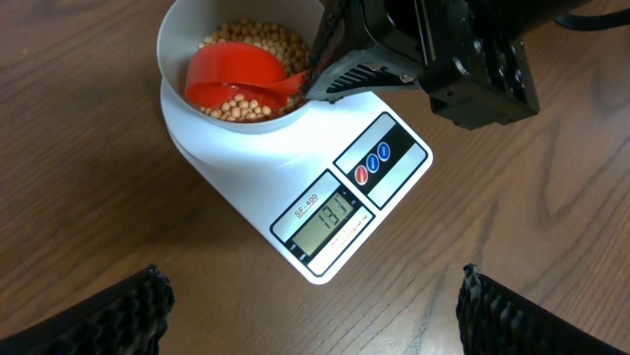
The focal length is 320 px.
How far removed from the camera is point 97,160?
0.880 ft

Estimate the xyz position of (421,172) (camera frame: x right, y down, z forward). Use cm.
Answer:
(8.9, -0.5, 27.5)

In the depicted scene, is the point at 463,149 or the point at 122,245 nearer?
the point at 122,245

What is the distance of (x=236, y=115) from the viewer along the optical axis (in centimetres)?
22.8

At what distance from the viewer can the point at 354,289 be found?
0.847 feet

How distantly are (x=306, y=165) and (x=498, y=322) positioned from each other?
0.191 meters

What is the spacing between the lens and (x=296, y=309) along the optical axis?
25.1 centimetres

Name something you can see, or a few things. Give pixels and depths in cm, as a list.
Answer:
- white bowl (175, 61): 22.0 cm
- white scale (388, 157): 27.2 cm

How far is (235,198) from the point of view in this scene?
9.66 inches

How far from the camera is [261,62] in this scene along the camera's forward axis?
7.35 inches

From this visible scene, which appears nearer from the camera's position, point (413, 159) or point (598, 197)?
point (413, 159)

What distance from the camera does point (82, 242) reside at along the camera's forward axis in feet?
0.821

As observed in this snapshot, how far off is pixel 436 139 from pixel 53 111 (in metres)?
0.343

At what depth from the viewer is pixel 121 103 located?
28.3cm

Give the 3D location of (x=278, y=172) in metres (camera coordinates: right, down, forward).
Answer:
(-0.032, -0.005, 0.253)

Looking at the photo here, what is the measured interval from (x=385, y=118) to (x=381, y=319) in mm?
166

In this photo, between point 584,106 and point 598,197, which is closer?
point 598,197

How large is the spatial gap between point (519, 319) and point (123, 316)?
95mm
